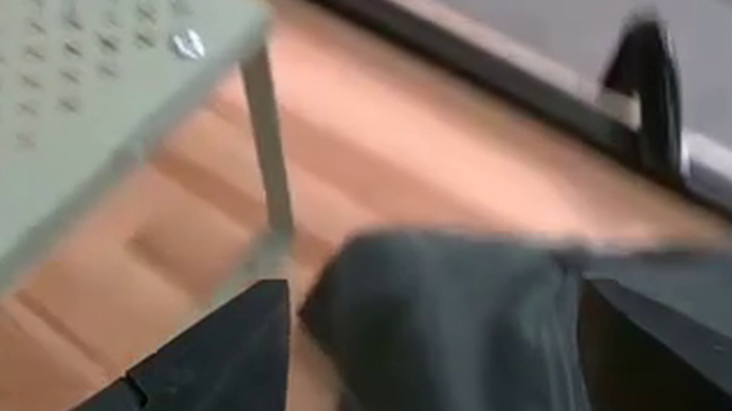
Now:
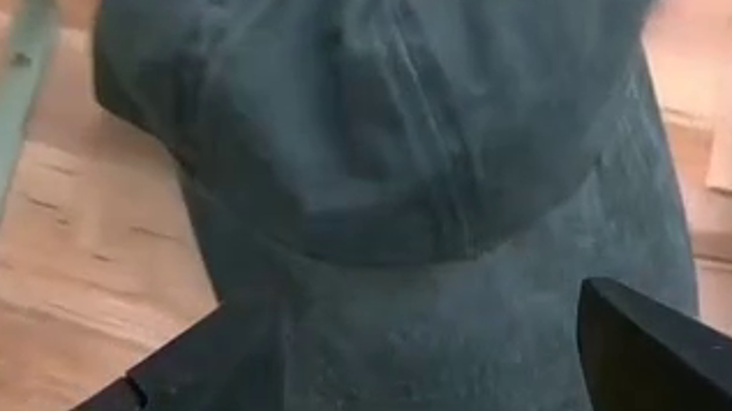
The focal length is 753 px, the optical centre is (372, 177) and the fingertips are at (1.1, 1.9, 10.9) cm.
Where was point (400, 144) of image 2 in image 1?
out of view
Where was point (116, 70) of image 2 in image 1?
[341, 294]
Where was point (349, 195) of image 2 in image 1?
out of view
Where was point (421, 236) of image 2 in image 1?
out of view
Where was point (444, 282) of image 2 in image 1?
out of view
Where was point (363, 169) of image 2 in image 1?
out of view
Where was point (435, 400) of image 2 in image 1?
out of view
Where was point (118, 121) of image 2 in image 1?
[308, 338]
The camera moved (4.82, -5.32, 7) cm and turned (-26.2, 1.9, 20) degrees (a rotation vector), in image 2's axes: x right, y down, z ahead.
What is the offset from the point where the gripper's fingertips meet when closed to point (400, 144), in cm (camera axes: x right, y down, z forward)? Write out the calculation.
Same point in image 1: out of view, so can't triangulate
Depth by eye ≈ 20.2 cm
Right of the camera = (x − centre x) × depth / focal length = (400 − 372) × 20.2 / 753 = 0.8 cm
Down from the camera = (y − centre y) × depth / focal length = (144 − 177) × 20.2 / 753 = -0.9 cm
Offset = (right, down, depth) − fingertips = (0.8, -0.9, 20.2) − (1.1, 1.9, 10.9) = (-0.3, -2.8, 9.3) cm
Is that point where the fingertips would close? no
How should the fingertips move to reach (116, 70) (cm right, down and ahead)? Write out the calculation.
Same point in image 1: (341, 294)
Lens distortion: small
Without the rotation = (341, 294) rotated by (26.2, -1.9, -20) degrees = (296, -43)
Disparity in x = 296 − 116 = 180 px
Pixels from centre = 296 − 372 = -76 px
Depth = (focal length × move right − pixels from centre × move ahead) / disparity = (753 × 4.82 − (-76) × 7) / 180 = (3629.46 − (-532)) / 180 = 4161.46 / 180 = 23.1 cm
Right of the camera = (x − centre x) × depth / focal length = (116 − 372) × 23.1 / 753 = -7.9 cm
Down from the camera = (y − centre y) × depth / focal length = (70 − 177) × 23.1 / 753 = -3.3 cm
Offset = (right, down, depth) − fingertips = (-7.9, -3.3, 23.1) − (1.1, 1.9, 10.9) = (-9.0, -5.2, 12.2) cm
Is that point where the fingertips would close? no
